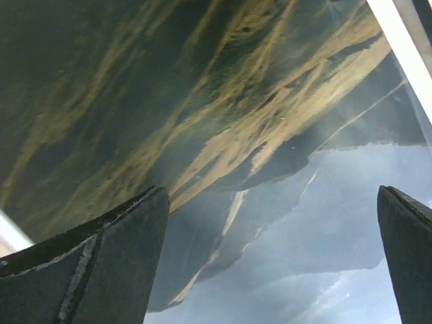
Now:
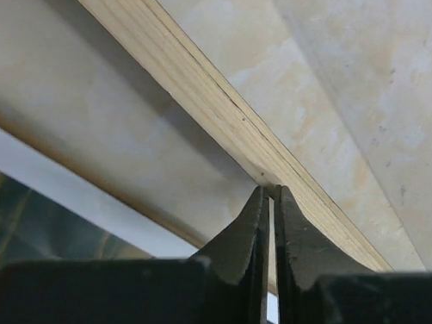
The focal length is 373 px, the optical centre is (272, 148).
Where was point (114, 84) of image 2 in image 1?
out of view
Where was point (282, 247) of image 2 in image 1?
on the gripper
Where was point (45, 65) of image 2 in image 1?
out of view
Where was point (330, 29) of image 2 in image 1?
out of view
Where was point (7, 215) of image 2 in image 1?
out of view
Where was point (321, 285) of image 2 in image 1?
on the gripper
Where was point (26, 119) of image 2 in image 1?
out of view
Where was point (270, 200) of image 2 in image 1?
on the gripper
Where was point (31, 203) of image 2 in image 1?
out of view
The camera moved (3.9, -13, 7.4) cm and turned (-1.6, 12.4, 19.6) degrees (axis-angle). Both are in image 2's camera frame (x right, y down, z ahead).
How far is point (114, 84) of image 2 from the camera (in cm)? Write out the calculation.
In image 1: out of view, so can't triangulate
Depth by eye: about 13.9 cm
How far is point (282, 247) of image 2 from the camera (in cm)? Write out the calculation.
In image 1: it moves with the camera, so can't triangulate
Depth by eye: about 8.8 cm
